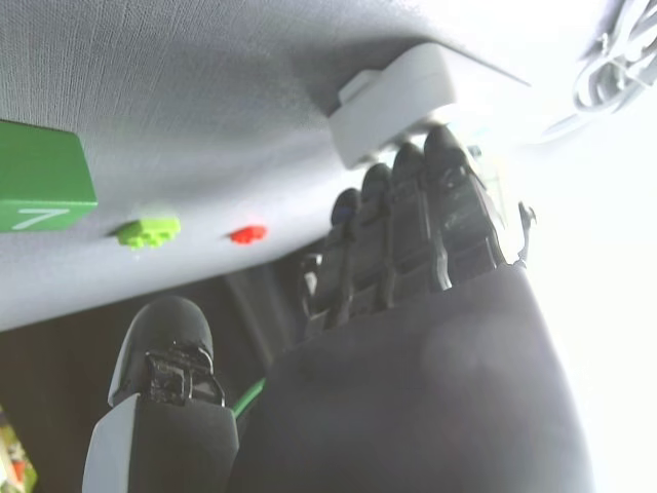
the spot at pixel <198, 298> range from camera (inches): 30
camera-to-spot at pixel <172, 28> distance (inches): 4
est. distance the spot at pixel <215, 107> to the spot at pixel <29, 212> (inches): 3
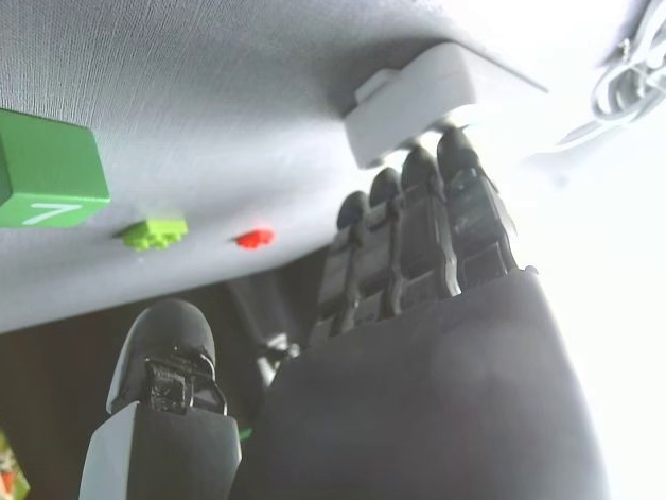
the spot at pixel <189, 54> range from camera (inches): 5
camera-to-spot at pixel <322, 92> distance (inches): 6
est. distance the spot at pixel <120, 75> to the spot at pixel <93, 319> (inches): 26
